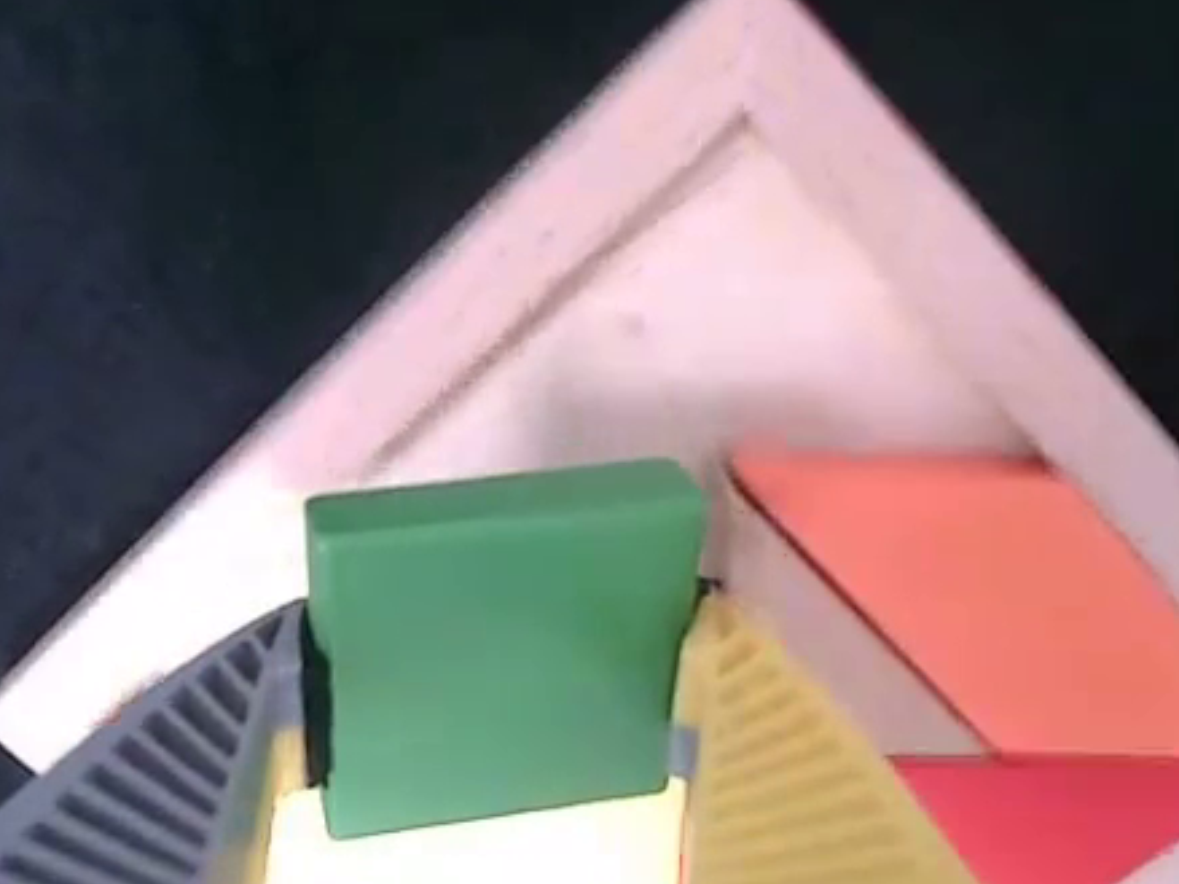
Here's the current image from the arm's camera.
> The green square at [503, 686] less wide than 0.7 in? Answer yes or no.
No
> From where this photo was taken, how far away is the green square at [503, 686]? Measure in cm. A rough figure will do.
12 cm
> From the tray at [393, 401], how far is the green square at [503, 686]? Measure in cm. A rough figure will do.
3 cm
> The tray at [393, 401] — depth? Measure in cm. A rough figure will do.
13 cm
